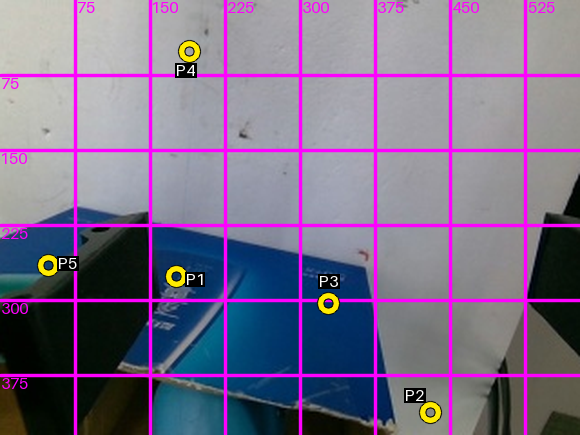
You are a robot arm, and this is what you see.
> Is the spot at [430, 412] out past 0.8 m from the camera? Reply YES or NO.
NO
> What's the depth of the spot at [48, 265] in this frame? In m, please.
0.232 m
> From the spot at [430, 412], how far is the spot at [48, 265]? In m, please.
0.339 m
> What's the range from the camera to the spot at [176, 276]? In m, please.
0.249 m
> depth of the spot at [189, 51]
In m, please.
0.283 m
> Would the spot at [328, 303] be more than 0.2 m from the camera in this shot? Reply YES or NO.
YES
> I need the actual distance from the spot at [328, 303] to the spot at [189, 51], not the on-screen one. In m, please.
0.201 m
